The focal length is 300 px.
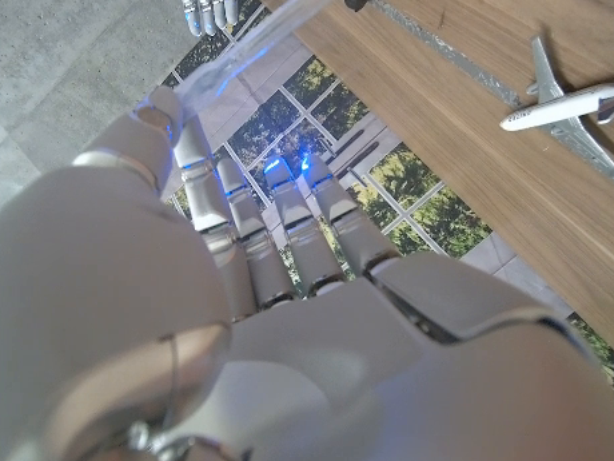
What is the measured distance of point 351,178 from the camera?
25.65 inches

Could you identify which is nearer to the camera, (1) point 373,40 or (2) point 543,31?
(2) point 543,31

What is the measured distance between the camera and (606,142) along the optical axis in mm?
287

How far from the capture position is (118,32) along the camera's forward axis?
79.1 centimetres

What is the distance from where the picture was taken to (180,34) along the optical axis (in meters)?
0.900

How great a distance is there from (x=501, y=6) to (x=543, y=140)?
133 millimetres

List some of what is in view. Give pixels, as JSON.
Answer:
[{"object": "pipette", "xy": [251, 47]}]

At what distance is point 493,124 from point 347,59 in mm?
332

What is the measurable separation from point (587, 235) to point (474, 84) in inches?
7.91

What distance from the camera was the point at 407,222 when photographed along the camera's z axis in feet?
1.963

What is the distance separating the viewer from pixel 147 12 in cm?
80.7

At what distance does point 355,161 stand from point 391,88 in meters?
0.154

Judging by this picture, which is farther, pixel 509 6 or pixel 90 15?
pixel 90 15

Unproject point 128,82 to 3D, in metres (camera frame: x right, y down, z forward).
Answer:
(-0.567, -0.432, 0.891)

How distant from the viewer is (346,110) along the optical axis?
702 mm

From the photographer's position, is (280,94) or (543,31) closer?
(543,31)

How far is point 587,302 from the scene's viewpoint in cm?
45.9

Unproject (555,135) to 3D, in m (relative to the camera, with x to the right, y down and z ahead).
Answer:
(0.233, -0.083, 0.316)
